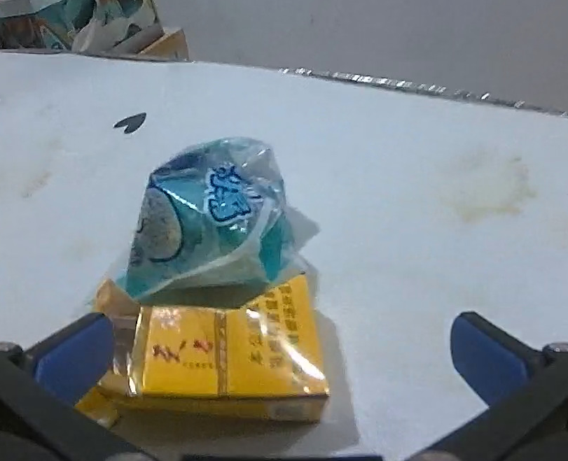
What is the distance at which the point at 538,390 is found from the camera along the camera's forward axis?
0.075 m

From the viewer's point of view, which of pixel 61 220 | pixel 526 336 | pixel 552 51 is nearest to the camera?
pixel 526 336

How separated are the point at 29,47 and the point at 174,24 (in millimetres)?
363

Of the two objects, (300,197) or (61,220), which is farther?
(61,220)

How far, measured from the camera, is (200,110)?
0.371 m

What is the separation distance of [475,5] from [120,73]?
1.942 feet

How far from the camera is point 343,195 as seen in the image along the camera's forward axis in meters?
0.269

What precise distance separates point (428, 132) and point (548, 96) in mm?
638

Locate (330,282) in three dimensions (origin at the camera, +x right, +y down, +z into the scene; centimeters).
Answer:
(2.1, 2.3, 22.9)

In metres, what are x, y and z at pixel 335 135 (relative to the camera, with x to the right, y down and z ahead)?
(0.031, -0.057, 0.309)

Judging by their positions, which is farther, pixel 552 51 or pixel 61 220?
pixel 552 51

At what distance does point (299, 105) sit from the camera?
343 mm

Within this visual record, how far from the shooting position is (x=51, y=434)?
6.4 cm

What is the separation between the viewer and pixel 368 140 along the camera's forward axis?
29.8 cm

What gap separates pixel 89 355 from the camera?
116 millimetres

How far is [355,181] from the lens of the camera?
274 millimetres

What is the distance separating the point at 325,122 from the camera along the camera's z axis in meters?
0.321

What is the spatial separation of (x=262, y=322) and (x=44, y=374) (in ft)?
0.275

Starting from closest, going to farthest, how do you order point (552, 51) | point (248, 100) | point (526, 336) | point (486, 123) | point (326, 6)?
point (526, 336) → point (486, 123) → point (248, 100) → point (552, 51) → point (326, 6)

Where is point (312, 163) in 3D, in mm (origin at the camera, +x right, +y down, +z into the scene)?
(16, -38, 294)

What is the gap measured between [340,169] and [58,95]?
0.324 m

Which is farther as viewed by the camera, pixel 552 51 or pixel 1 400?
pixel 552 51

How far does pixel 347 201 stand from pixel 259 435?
0.422 feet
